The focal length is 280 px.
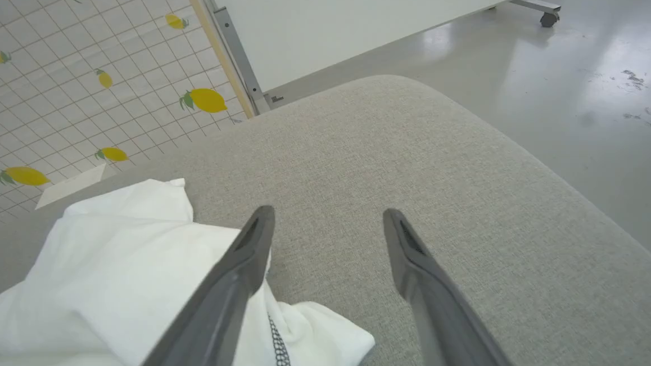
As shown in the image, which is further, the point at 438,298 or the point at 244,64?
the point at 244,64

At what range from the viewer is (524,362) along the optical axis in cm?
16.4

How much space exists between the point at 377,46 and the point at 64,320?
1155 mm

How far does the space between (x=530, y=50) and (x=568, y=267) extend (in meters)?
1.09

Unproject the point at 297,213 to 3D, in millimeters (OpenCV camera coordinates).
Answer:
(-26, 29, 261)

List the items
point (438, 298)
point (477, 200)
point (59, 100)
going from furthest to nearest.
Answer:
point (59, 100), point (477, 200), point (438, 298)

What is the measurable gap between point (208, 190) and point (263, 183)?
0.06 m

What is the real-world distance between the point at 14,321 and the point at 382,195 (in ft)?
0.99

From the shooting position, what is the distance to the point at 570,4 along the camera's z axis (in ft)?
3.68

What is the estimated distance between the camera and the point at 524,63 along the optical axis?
94.1 centimetres

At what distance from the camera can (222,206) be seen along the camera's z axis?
11.07 inches

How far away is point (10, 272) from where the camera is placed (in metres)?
0.27

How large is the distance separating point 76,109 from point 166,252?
0.79 m

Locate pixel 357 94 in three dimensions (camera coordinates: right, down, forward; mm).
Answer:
(46, -125, 395)

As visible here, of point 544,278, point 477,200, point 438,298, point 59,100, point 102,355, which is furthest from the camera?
point 59,100

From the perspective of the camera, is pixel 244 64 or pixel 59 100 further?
pixel 244 64

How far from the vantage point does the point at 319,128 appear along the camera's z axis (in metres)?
0.35

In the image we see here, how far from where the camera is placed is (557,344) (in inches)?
6.60

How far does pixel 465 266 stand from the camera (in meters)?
0.21

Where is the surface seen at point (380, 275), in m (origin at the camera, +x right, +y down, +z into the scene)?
(0.043, 0.071, 0.212)

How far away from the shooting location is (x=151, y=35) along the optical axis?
26.07 inches

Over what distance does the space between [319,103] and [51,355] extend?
1.211ft

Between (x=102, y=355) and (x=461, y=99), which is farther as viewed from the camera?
(x=461, y=99)
